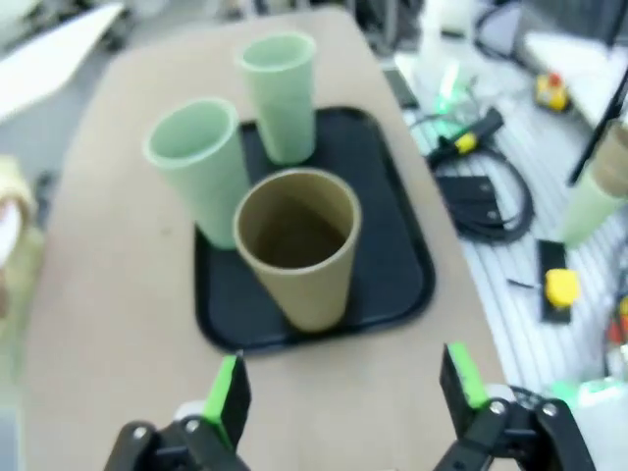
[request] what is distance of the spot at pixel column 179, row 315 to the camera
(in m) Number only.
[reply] 0.386
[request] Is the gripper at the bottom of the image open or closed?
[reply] It is open.
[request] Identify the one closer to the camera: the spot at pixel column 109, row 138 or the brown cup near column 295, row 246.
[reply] brown cup near column 295, row 246
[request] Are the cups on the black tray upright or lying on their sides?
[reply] They are upright.
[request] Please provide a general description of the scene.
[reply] A black tray holding two pale green cups and one tan cup rests on a light-coloured table. Two dark gripper fingers with bright green strips extend into view from the bottom of the image. To the right of the table, a black cable and assorted equipment, some of it with yellow parts, are visible on a pale ridged surface.
